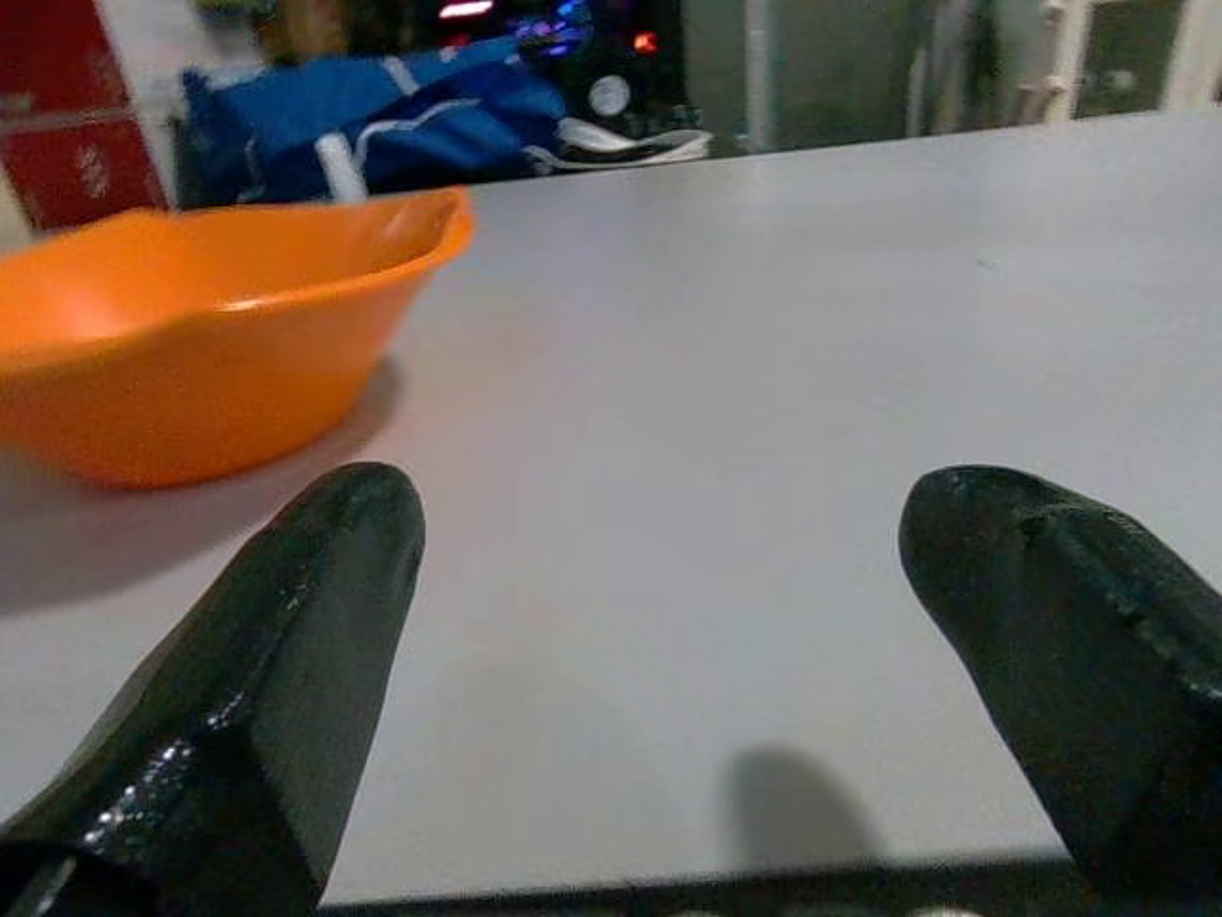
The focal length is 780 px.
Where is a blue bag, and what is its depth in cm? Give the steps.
Position in the image: (461, 113)
Edge pixels: (190, 141), (562, 102)
Span in pixels = sqrt((562 - 190)**2 + (141 - 102)**2) = 374 px
True span ~ 38.4 cm
Distance from the camera = focal length * true span / span in pixels = 780 * 38.4 / 374 = 80.1 cm
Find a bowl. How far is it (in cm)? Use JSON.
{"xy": [184, 348], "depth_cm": 17.5}
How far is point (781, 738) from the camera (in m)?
0.126
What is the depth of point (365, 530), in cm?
8.2
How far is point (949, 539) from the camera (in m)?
0.093
